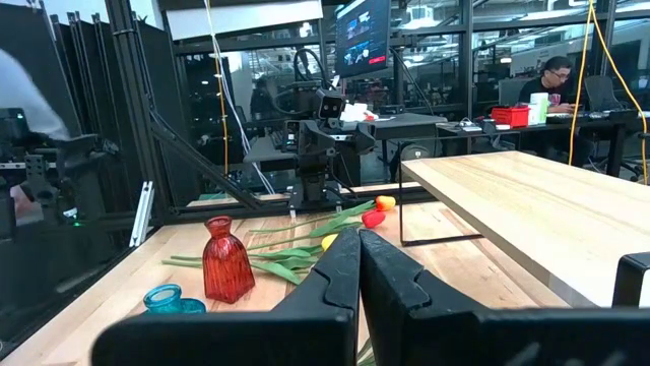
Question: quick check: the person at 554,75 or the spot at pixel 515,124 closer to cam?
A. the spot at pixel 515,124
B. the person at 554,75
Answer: A. the spot at pixel 515,124

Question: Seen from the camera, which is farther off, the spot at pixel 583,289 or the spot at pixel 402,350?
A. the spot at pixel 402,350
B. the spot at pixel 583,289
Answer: B. the spot at pixel 583,289

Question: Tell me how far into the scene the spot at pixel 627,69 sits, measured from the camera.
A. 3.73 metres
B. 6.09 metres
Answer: A. 3.73 metres

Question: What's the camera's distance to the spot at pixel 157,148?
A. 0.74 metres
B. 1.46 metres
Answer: A. 0.74 metres

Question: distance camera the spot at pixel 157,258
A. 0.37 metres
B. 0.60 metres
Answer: B. 0.60 metres

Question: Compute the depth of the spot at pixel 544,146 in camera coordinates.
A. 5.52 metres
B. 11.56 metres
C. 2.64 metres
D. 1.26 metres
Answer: C. 2.64 metres

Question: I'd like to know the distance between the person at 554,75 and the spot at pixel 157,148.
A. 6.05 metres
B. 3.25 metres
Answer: B. 3.25 metres

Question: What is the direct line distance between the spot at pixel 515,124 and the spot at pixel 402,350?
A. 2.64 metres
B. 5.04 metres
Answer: A. 2.64 metres

